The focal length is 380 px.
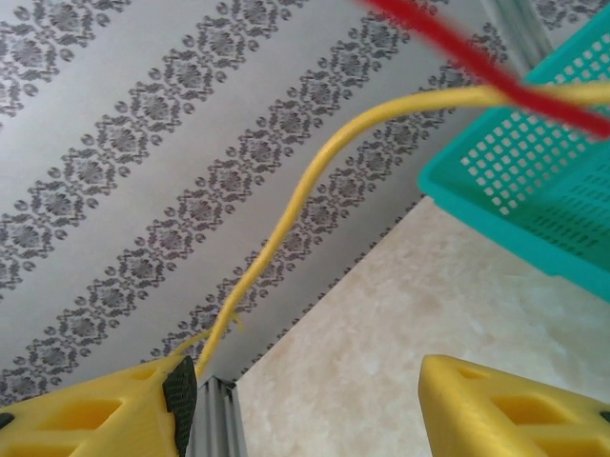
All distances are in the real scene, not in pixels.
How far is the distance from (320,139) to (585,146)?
31.8cm

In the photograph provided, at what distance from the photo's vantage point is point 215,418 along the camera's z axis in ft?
1.698

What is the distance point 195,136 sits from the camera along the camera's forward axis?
19.90 inches

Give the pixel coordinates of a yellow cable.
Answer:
(286, 219)

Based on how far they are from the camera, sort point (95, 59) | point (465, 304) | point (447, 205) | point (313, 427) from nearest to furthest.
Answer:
1. point (447, 205)
2. point (465, 304)
3. point (313, 427)
4. point (95, 59)

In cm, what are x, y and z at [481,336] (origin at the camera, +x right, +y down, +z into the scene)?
(15.4, 9.1, 32.6)

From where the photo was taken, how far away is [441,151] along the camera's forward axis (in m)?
0.377

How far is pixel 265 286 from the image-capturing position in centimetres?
59.0

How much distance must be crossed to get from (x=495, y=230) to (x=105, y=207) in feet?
1.532

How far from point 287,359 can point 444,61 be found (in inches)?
19.63

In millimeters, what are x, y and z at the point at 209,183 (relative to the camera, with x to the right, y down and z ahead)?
(-135, -69, 526)

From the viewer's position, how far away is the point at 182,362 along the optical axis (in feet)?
0.282

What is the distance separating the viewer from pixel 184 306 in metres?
0.564

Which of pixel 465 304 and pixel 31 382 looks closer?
pixel 465 304

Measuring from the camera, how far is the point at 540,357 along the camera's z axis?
0.280 metres

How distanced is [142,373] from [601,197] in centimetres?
40.0

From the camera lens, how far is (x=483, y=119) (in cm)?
36.5

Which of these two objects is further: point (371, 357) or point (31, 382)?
point (31, 382)
